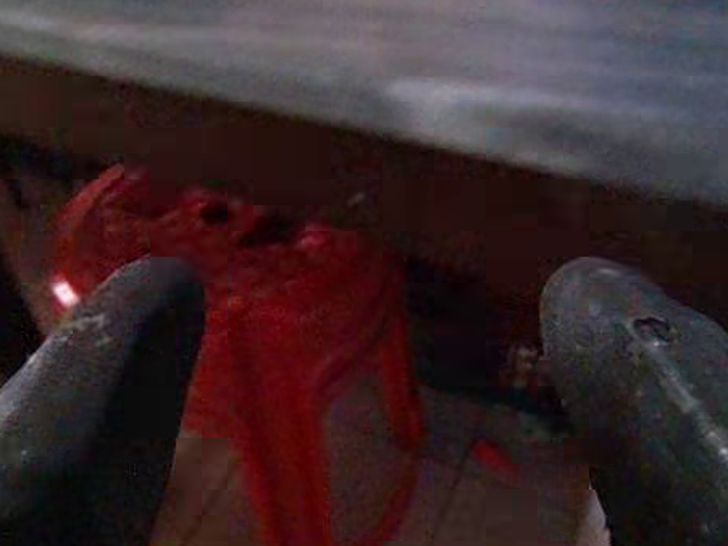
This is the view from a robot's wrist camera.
Would you say point [649, 449] sits under 1 inch away from the camera? -> No
Tell me if the red stool seen at [251, 338] is nearer to the camera than 10 inches. -> No
What is the depth value of point [604, 141], in inches? No need to be exact. -> The scene depth at point [604, 141] is 7 inches.
What's the length of the vector from point [365, 189] to the red stool seen at [251, 338], in inches? No need to be exact. -> The vector from point [365, 189] to the red stool seen at [251, 338] has a length of 11 inches.
